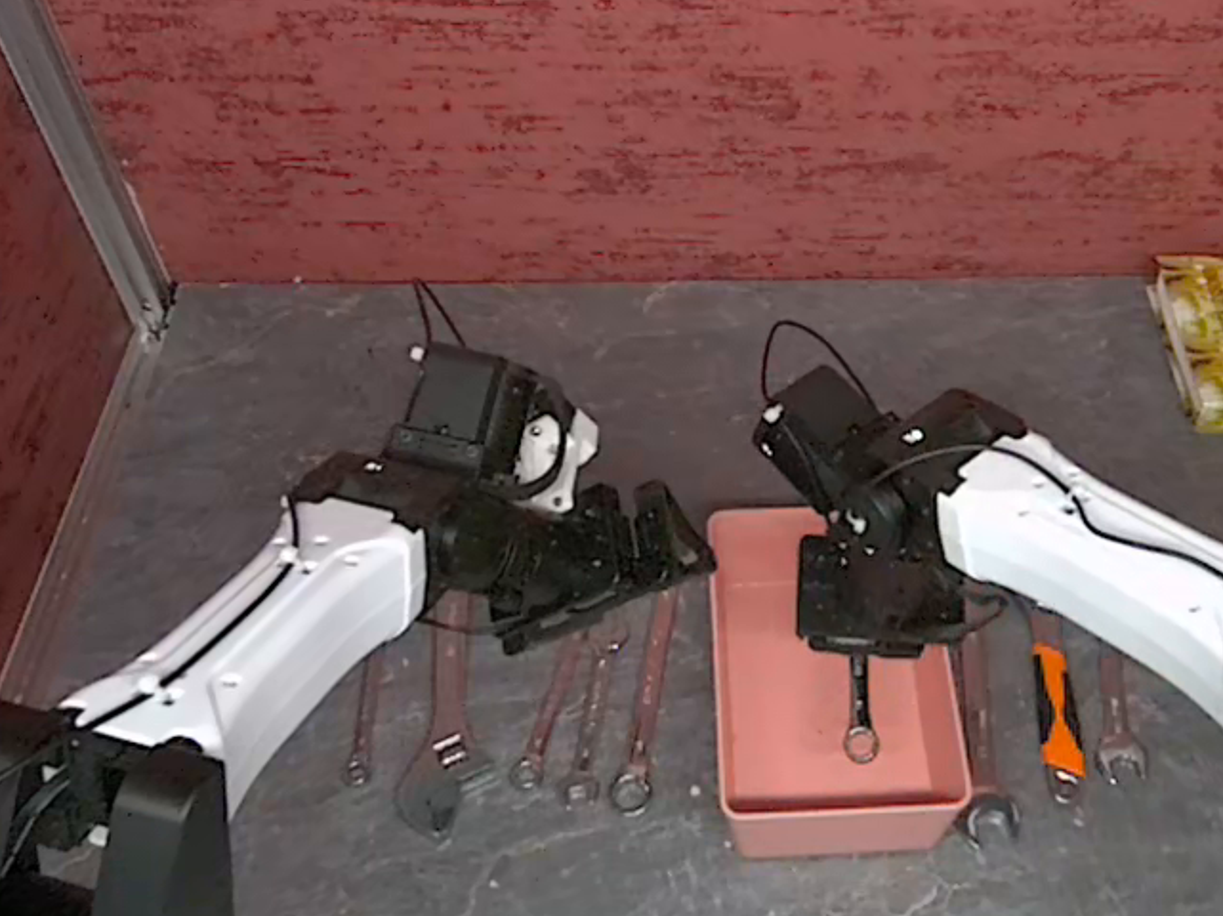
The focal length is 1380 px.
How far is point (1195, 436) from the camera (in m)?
1.135
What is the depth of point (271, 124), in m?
1.130
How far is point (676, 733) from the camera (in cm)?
96.5
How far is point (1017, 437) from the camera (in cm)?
67.1
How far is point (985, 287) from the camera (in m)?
1.247
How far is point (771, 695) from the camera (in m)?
0.976
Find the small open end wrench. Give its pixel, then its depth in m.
(580, 785), 0.935 m
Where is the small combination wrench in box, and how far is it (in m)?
(359, 771), 0.943 m
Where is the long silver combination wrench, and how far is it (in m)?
(989, 804), 0.928 m
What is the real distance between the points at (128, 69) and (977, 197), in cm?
69.9
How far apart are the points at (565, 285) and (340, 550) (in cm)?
67.5
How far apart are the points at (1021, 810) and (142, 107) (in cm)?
87.3
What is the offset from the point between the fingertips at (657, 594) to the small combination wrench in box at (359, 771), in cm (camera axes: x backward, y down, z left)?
-5.2, 12.8, 20.7
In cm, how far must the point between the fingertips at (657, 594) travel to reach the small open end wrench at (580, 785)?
15.1
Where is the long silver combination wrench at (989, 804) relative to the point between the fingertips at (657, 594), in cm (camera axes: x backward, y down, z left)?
-3.6, 14.5, -22.1
